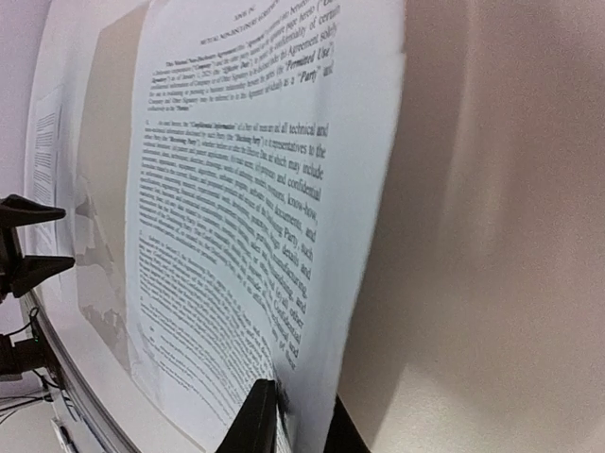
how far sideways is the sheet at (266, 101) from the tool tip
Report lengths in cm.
1.1 cm left, approximately.
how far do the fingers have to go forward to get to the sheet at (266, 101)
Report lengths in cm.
7.8 cm forward.
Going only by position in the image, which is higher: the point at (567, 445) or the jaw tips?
The jaw tips are higher in the image.
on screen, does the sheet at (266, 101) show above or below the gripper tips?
The sheet at (266, 101) appears above the gripper tips in the picture.
